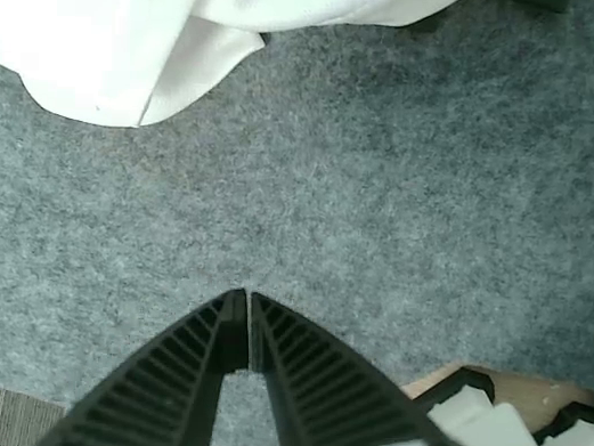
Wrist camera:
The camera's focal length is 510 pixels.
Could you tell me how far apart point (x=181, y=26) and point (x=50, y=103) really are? 8.2 centimetres
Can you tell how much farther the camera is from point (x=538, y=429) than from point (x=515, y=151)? 4.9 centimetres
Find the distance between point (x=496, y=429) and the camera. 21.7 centimetres
